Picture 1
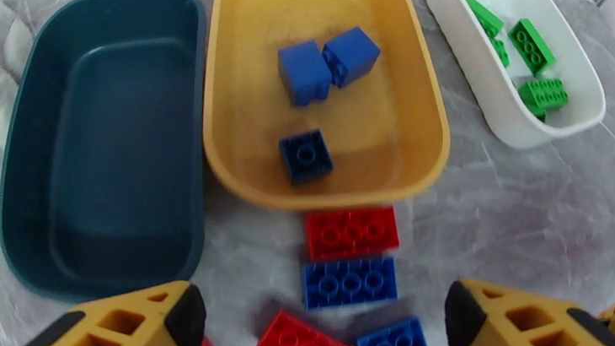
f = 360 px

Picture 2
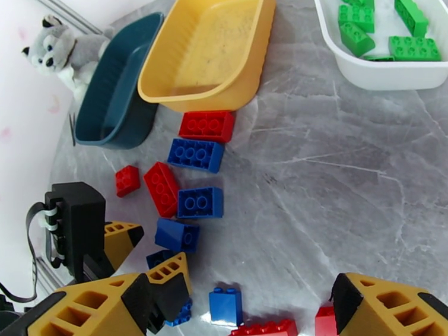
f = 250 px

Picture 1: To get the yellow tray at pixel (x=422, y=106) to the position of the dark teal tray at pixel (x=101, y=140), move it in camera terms 26.2 centimeters to the left, 2.7 centimeters down and 1.3 centimeters back.
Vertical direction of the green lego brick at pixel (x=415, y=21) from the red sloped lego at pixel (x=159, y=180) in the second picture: up
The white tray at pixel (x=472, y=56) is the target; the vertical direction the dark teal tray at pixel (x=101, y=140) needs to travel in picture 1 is up.
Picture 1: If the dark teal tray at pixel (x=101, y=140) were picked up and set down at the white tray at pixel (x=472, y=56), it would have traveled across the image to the right.
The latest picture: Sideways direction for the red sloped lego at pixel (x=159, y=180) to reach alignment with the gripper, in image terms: right.
